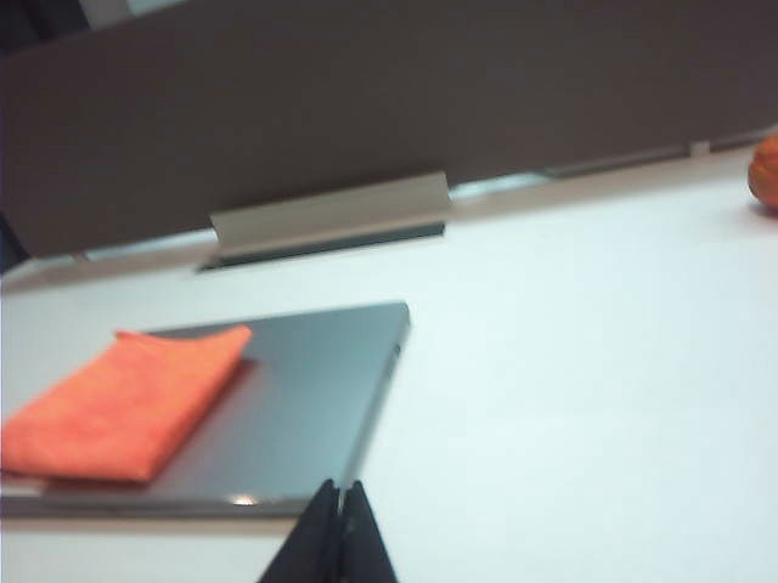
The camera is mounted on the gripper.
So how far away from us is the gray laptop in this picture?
Depth: 39.8 cm.

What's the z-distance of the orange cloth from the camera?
Approximately 41.9 cm.

